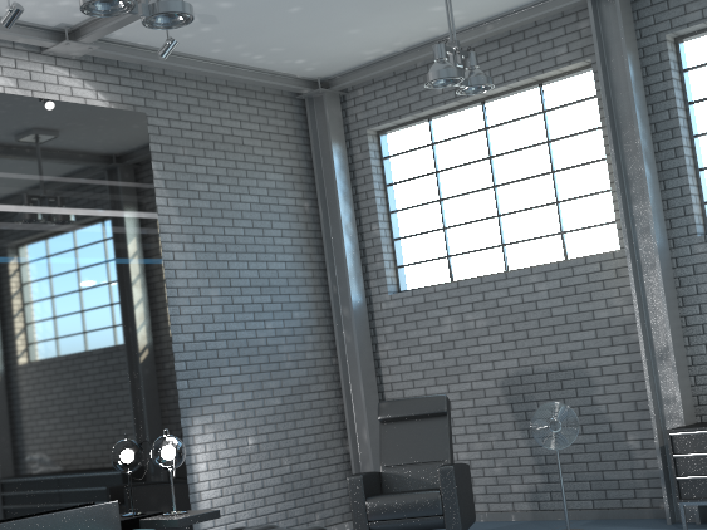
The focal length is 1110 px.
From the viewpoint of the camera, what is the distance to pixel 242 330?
910 centimetres

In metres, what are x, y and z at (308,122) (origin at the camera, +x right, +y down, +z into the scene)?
(-0.41, -1.29, 10.09)

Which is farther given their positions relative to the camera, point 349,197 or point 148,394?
point 349,197

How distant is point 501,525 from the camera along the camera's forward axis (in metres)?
8.91

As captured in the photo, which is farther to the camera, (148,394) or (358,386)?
(358,386)

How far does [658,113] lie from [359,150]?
2.79m

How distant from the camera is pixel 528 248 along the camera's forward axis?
9.26 metres

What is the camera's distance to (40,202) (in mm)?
7559

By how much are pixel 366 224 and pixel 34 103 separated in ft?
11.2

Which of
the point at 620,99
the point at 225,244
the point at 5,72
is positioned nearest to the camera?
the point at 5,72

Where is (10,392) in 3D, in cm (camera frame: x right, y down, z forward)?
(-223, 83, 712)

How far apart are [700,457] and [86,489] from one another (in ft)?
13.6

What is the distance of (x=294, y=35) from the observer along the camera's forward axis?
344 inches

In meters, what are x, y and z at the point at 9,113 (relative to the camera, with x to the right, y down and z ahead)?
(-2.34, -1.03, 7.48)

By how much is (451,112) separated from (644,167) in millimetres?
2110

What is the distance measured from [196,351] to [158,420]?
784 millimetres

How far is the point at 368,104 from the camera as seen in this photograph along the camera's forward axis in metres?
10.0

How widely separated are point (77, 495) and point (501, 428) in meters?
3.56

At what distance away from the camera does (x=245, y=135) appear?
9.53 metres

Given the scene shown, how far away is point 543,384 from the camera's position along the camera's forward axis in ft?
29.3

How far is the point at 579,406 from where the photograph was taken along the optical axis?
8.74 meters

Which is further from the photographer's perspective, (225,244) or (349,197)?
(349,197)

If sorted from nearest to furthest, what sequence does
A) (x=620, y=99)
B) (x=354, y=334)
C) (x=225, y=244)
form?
(x=620, y=99)
(x=225, y=244)
(x=354, y=334)
